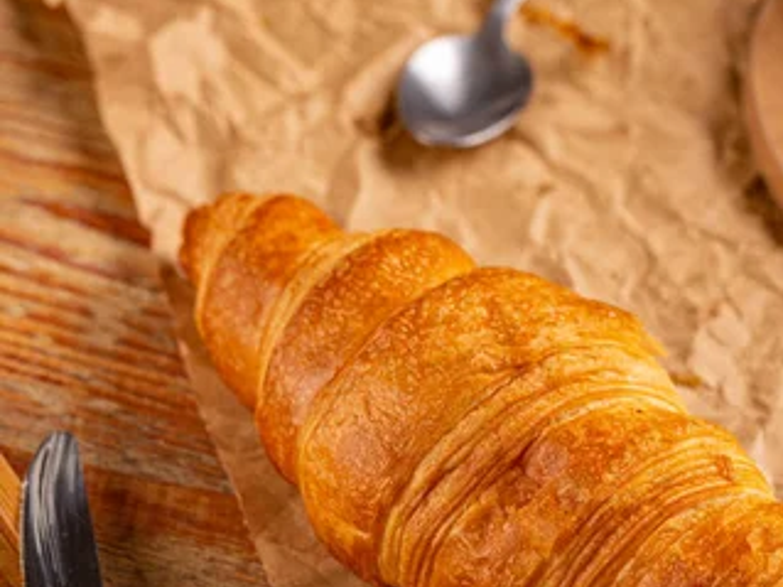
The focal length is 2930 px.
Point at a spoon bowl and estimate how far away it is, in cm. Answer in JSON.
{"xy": [465, 89], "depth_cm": 75.7}
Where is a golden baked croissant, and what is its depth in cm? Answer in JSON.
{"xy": [536, 467], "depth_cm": 58.3}
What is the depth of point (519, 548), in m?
0.581
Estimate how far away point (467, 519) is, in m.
0.585
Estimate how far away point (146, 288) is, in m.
0.705
